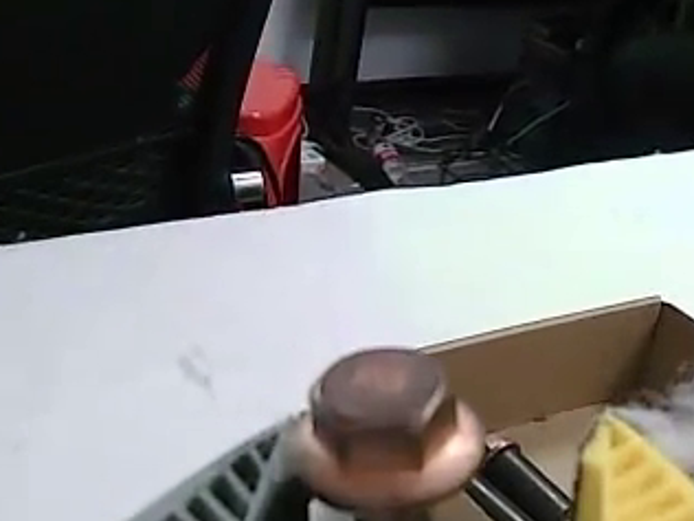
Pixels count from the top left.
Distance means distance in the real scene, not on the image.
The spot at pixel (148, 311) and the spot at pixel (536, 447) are 18.1 centimeters apart.
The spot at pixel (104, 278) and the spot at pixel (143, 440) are 11.6 centimeters apart.
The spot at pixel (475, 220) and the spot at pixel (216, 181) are 28.7 centimeters apart.
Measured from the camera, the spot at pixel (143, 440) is 37.2 centimeters away.
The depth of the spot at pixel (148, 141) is 74.1 centimeters.
